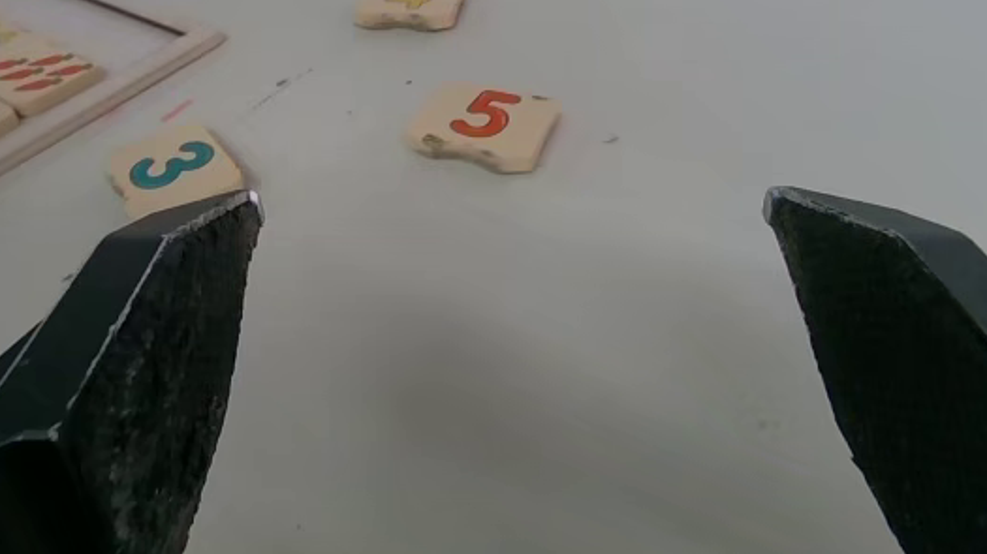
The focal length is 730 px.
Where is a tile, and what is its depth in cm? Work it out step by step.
Position in the image: (493, 128)
Opposite edges: (419, 117), (547, 138)
Apparent span = √((547 - 419)² + (138 - 117)²) = 130 px
True span ≈ 3.4 cm
Depth = focal length · true span / apparent span = 730 · 3.4 / 130 = 19.1 cm
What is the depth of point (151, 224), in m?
0.079
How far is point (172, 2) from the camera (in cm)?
26.5
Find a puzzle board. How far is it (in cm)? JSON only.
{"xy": [134, 47], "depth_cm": 23.9}
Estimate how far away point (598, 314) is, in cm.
14.5
